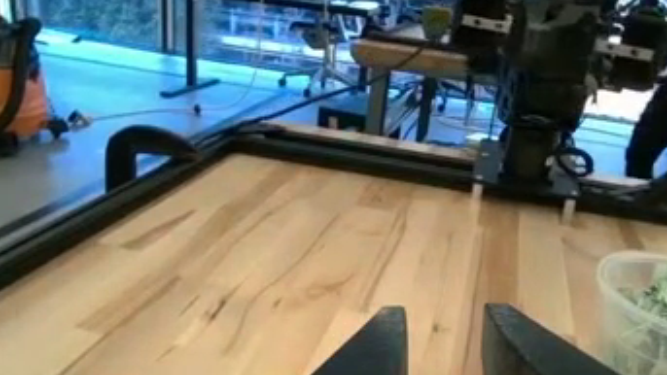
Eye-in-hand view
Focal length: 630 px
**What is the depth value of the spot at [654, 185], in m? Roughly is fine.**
0.70 meters.

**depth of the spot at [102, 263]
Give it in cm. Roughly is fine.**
50 centimeters.

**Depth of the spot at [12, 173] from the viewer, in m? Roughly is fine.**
2.96 meters.

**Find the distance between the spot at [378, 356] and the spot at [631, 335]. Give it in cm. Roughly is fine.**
28 centimeters.

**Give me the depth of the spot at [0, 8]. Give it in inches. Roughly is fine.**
150 inches.

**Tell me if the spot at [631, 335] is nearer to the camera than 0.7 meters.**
Yes.

